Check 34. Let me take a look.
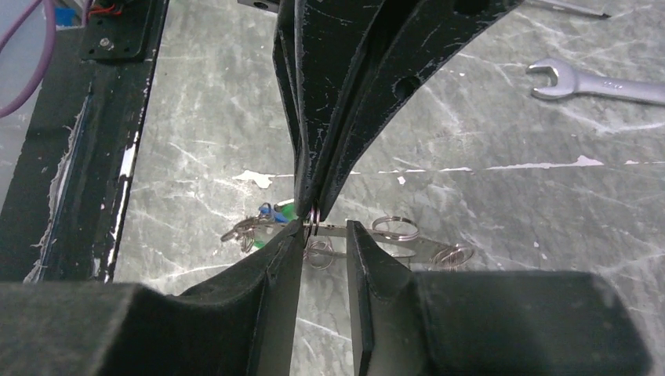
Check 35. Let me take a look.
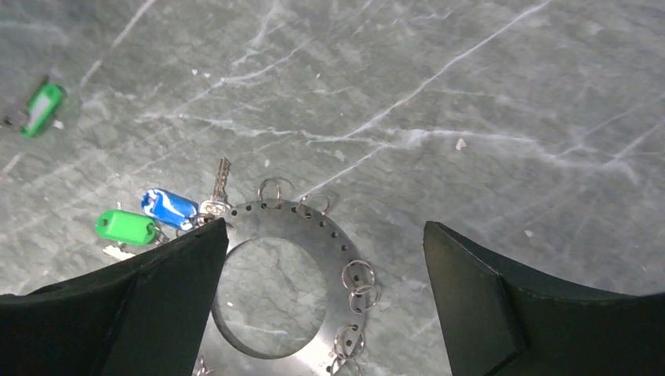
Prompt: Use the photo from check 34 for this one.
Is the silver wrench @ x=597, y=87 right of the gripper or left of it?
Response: right

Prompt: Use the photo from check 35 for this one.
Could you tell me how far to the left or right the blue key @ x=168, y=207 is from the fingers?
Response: left by 4.8 inches

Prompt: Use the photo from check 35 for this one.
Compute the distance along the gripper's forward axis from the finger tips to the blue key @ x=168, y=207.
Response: 2.8 inches

